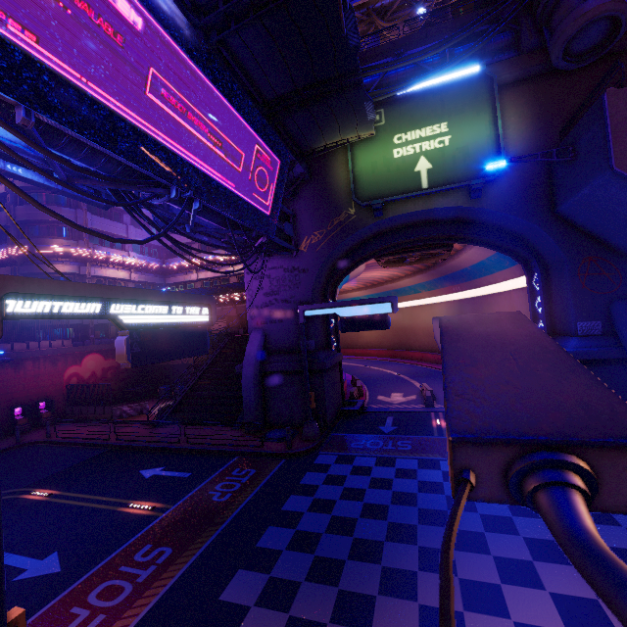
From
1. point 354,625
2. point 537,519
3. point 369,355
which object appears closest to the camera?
point 354,625

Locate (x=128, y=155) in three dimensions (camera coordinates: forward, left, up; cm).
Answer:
(796, 469, 402)

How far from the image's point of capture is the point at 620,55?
48.2 feet

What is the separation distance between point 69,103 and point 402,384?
28.9 meters

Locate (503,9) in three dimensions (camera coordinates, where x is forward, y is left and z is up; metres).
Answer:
(14.66, -8.86, 14.22)

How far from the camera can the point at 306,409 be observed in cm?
1900

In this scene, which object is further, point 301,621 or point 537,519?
point 537,519

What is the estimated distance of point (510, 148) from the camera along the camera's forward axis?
16.1 metres

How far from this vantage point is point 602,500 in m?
0.70

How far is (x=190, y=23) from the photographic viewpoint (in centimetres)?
906

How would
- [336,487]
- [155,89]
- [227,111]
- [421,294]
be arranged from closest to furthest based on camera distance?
[155,89] < [227,111] < [336,487] < [421,294]

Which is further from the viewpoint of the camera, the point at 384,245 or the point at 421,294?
the point at 421,294

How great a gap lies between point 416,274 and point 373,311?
23416 millimetres

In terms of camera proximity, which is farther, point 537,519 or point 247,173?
point 247,173

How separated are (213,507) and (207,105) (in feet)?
45.3

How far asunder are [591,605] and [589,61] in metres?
19.9

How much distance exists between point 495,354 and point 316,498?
40.8 ft

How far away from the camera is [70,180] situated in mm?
8445

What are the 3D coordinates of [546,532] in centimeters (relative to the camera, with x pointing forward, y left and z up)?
(879, -652, -614)

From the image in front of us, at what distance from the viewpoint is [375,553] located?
855cm

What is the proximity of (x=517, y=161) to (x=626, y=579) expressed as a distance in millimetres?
17424

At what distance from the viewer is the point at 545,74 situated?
15633 millimetres

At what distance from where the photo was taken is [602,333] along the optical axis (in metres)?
14.8
